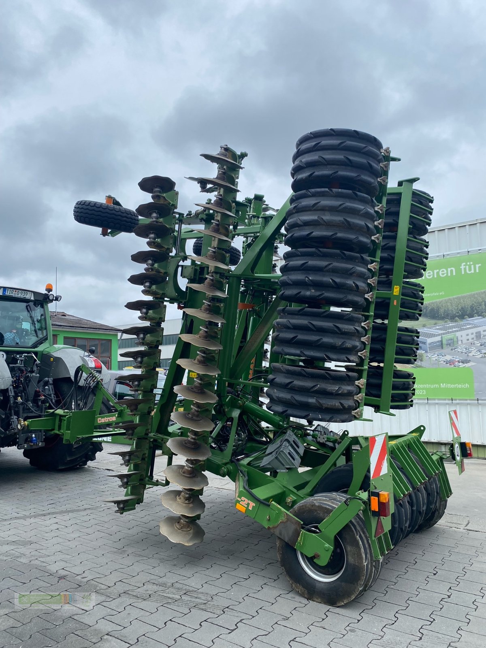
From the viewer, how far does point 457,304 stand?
10898mm

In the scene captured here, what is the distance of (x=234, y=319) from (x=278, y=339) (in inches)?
48.4

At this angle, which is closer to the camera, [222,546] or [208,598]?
[208,598]

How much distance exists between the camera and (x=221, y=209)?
4.64 m

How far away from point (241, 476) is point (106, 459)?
6214mm

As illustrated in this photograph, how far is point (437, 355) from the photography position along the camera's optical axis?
10.9 m

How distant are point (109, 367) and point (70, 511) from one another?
19.4 metres

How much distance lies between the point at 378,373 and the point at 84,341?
20.8m

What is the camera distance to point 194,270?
18.3ft

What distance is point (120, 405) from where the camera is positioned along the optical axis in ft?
24.0

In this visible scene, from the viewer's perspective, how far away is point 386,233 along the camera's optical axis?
16.9 feet

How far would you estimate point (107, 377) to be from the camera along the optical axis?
29.2 feet

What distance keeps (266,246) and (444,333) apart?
22.5 ft

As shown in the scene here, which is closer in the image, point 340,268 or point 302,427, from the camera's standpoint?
point 340,268

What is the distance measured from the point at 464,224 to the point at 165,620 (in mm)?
9543

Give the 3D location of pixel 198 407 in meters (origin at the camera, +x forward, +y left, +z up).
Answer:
(4.68, 0.38, -0.73)

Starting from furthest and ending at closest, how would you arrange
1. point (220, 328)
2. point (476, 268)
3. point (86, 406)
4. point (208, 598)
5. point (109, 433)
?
point (476, 268)
point (86, 406)
point (109, 433)
point (220, 328)
point (208, 598)

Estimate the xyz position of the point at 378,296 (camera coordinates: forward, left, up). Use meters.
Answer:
(5.05, -1.27, 0.26)

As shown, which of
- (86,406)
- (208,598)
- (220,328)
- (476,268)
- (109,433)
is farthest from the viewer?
(476,268)

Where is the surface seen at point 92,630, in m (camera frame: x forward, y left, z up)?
(3.43, 0.96, -1.95)

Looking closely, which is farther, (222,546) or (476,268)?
(476,268)

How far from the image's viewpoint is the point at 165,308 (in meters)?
5.44

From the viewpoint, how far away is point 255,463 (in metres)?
5.09
